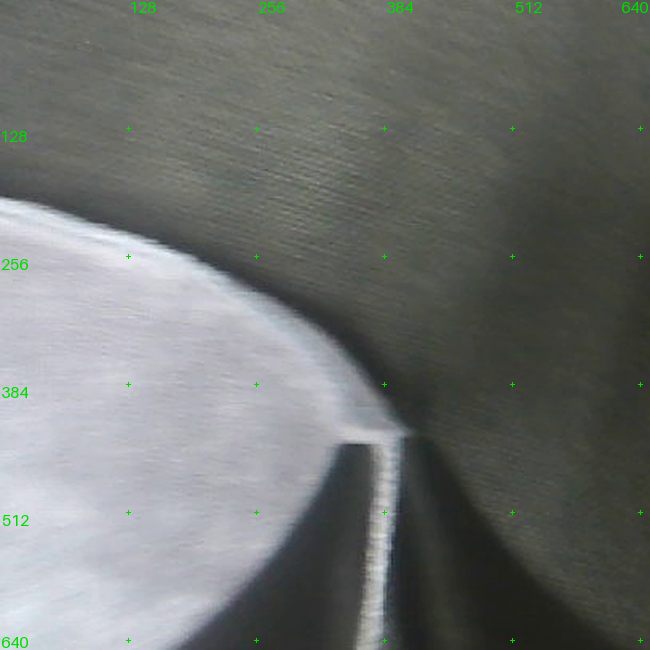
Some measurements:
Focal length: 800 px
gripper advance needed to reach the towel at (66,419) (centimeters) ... 4
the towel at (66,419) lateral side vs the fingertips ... left
